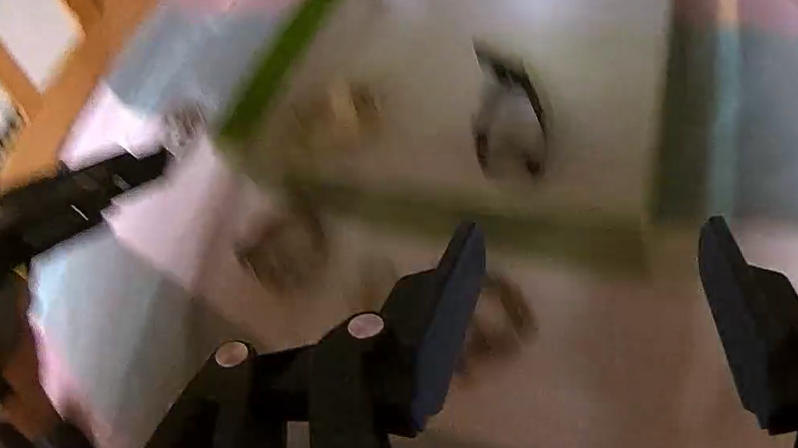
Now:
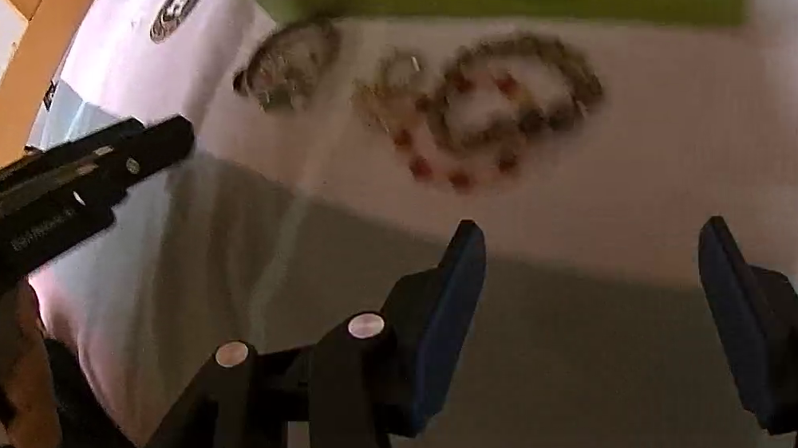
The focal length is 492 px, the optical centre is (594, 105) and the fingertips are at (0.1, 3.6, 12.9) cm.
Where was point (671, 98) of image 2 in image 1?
[586, 335]
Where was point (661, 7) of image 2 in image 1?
[581, 261]
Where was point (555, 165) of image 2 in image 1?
[498, 382]
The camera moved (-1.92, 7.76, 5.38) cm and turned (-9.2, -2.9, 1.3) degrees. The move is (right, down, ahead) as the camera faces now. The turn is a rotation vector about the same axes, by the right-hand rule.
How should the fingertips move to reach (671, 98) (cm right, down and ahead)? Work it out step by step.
In image 1: (586, 335)
Lens distortion: too large to triangulate
Depth by eye ≈ 18.3 cm
Right of the camera = (x - centre x) * depth / focal length = (671 - 594) * 18.3 / 492 = 2.9 cm
Down from the camera = (y - centre y) * depth / focal length = (98 - 105) * 18.3 / 492 = -0.3 cm
Offset = (right, down, depth) - fingertips = (2.9, -0.3, 18.3) - (0.1, 3.6, 12.9) = (2.8, -3.9, 5.4) cm
Would closing now pinch that exact spot? no
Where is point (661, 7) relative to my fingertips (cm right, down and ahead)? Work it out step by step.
In image 1: (581, 261)
Lens distortion: small
Without the rotation = (581, 261) rotated by (9.2, 2.9, -1.3) degrees = (609, 178)
Shift in y = 178 - 7 = 171 px
Pixels from centre = 178 - 105 = 73 px
Depth = (focal length * move down - pixels from centre * move ahead) / shift = (492 * 7.76 - 73 * 5.38) / 171 = (3817.92 - 392.74) / 171 = 3425.18 / 171 = 20.0 cm
Right of the camera = (x - centre x) * depth / focal length = (661 - 594) * 20.0 / 492 = 2.7 cm
Down from the camera = (y - centre y) * depth / focal length = (7 - 105) * 20.0 / 492 = -4.0 cm
Offset = (right, down, depth) - fingertips = (2.7, -4.0, 20.0) - (0.1, 3.6, 12.9) = (2.6, -7.6, 7.1) cm
Would closing now pinch that exact spot? no
